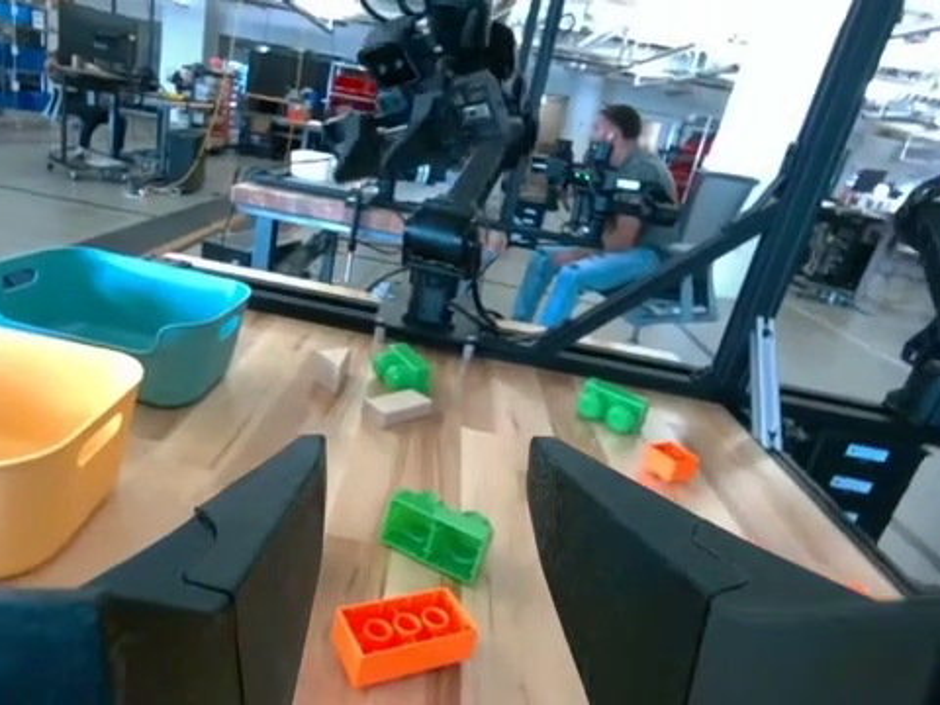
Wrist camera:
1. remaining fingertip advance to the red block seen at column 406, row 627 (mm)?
154 mm
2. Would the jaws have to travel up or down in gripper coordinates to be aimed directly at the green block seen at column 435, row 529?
down
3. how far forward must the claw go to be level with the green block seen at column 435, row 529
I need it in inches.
9.0 in
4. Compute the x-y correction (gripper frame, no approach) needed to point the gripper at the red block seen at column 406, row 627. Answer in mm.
2 mm to the right, 178 mm down
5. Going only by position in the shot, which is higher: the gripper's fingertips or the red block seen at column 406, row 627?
the gripper's fingertips
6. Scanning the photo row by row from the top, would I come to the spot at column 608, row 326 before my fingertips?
yes
